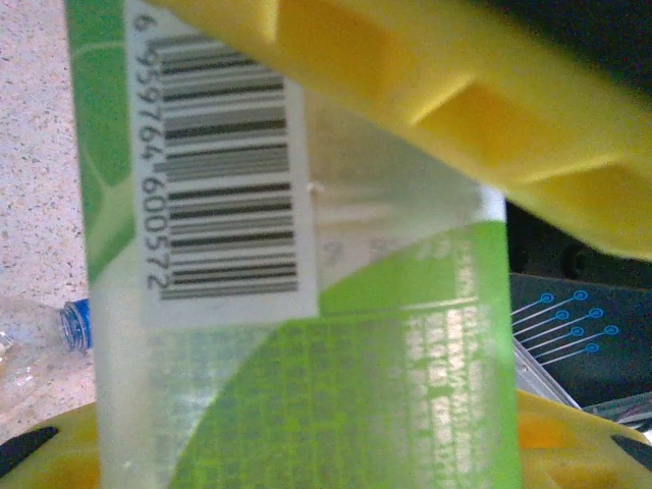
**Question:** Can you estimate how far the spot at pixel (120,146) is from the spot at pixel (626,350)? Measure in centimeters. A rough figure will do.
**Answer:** 73 centimeters

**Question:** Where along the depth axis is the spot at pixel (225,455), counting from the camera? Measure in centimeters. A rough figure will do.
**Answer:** 5 centimeters

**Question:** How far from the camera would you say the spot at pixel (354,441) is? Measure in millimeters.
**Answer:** 47 millimeters

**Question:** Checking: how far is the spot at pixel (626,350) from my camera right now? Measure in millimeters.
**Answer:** 578 millimeters

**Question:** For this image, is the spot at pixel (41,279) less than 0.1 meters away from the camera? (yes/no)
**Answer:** No

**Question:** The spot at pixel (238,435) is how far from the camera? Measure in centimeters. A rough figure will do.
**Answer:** 5 centimeters

